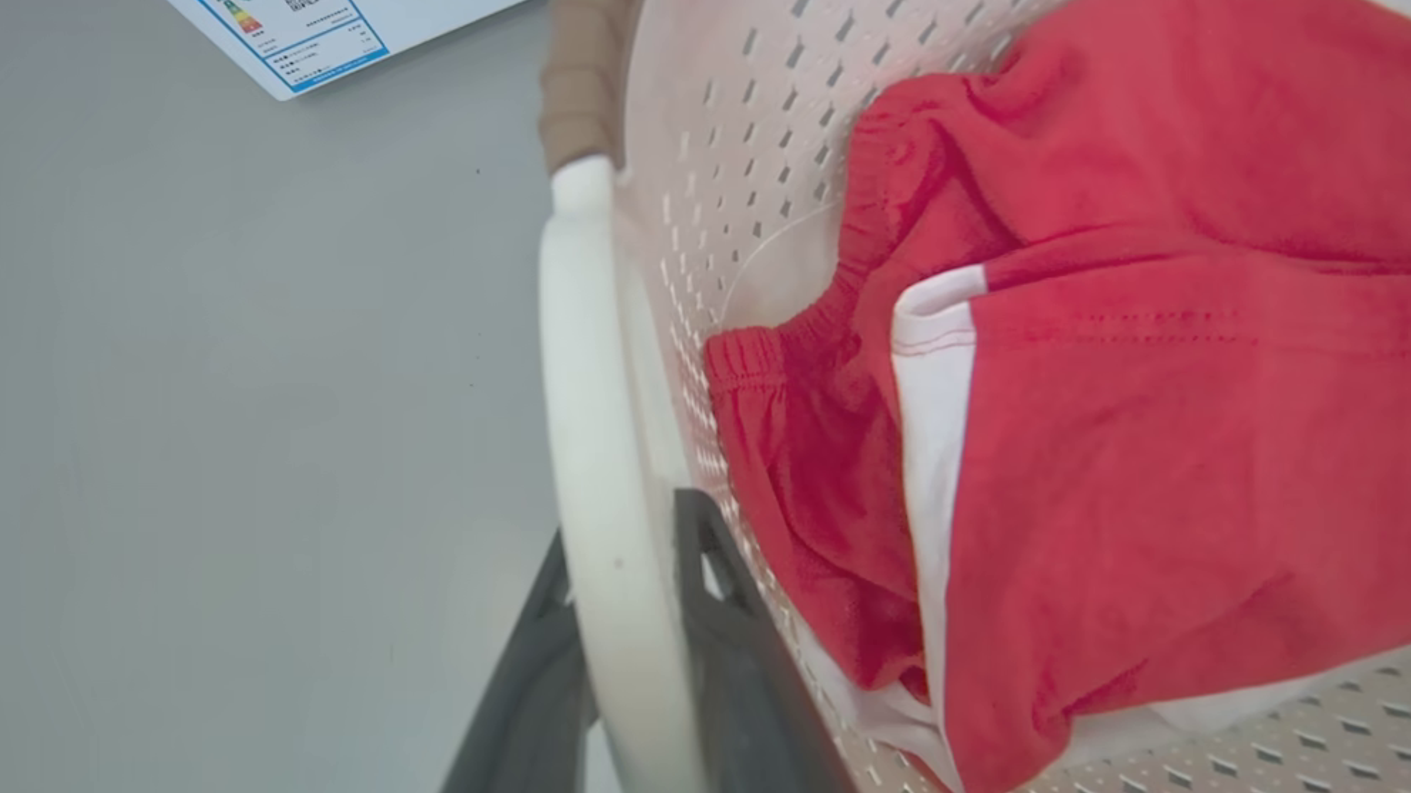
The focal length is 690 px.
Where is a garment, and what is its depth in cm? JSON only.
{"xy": [1243, 309], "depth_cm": 13.9}
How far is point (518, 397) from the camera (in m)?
0.446
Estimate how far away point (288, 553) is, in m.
0.449
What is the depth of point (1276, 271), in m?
0.140
